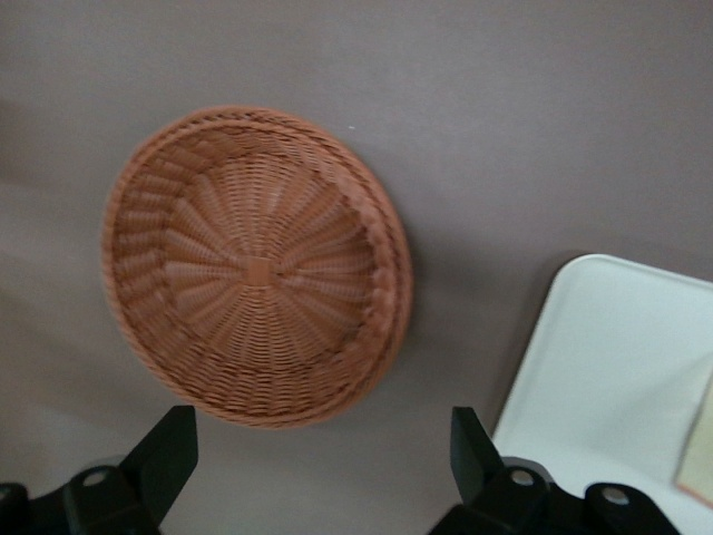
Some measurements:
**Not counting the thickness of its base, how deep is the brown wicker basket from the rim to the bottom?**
4.7 centimetres

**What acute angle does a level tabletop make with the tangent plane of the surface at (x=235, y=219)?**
1 degree

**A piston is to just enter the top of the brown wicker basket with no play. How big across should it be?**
27.4 centimetres

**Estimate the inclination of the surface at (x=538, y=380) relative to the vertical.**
86 degrees

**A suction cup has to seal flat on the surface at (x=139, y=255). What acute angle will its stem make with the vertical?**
58 degrees

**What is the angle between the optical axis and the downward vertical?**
17 degrees

